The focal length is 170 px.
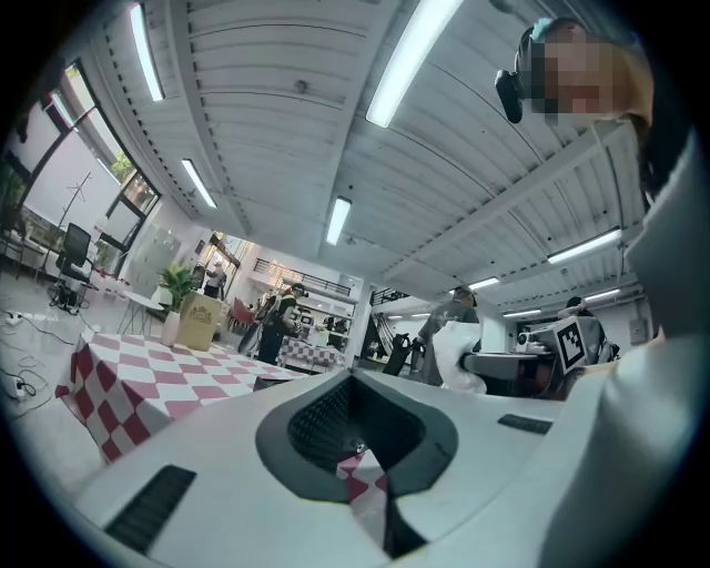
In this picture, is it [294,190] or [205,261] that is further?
[205,261]

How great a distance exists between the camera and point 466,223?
2.12 metres

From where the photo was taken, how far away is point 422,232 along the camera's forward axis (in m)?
2.73

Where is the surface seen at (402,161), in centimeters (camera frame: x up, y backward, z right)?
(140.1, -163.5, 52.9)

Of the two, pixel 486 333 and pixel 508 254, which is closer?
pixel 508 254

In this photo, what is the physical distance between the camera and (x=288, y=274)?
16.339 ft

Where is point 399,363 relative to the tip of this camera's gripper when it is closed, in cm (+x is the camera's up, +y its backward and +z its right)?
(-70.0, -135.3, 40.6)

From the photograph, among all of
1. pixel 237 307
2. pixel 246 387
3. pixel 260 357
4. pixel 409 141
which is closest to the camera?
pixel 246 387

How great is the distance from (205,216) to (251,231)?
140.2 centimetres

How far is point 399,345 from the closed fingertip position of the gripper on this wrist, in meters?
1.67

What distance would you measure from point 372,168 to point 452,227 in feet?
5.09

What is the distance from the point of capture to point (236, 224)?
3412 millimetres

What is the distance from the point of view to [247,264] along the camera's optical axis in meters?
4.76

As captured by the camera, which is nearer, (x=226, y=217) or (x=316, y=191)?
(x=316, y=191)

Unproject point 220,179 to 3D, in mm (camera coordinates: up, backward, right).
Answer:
(1768, -2096, -2292)

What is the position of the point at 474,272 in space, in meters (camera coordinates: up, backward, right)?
(0.257, -3.398, 2.729)

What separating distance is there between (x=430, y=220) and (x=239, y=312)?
509.3cm

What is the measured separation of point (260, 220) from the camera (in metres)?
3.31

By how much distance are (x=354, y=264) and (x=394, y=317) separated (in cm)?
224.3

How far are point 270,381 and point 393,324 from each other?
520.1 cm

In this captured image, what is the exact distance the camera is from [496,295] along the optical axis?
402.4cm

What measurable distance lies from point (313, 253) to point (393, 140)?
127.02 inches

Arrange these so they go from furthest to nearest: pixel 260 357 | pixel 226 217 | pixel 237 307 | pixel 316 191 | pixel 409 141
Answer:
1. pixel 237 307
2. pixel 226 217
3. pixel 316 191
4. pixel 260 357
5. pixel 409 141

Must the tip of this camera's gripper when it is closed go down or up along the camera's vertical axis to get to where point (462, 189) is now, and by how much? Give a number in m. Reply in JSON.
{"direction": "up", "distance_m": 1.237}

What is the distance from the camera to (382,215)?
102.48 inches

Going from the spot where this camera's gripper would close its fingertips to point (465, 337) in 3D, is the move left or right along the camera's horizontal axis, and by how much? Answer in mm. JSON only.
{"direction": "right", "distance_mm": 146}

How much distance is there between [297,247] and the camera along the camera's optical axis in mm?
4168
